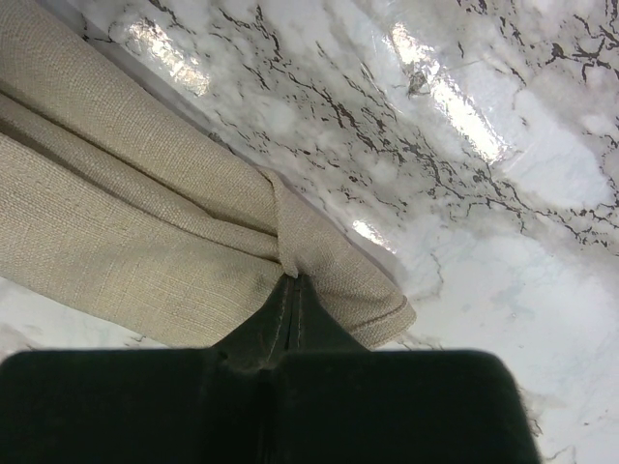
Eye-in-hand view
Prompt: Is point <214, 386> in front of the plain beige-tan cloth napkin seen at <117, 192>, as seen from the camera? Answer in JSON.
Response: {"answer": true}

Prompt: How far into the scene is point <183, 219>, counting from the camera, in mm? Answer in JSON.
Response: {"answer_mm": 130}

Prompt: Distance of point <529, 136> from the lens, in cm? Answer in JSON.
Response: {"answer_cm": 12.9}

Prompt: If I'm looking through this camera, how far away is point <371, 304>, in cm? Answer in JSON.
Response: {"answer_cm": 14.7}

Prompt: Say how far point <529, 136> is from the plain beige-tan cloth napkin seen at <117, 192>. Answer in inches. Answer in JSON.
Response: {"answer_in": 5.5}

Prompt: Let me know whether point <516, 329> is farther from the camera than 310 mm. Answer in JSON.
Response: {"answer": false}

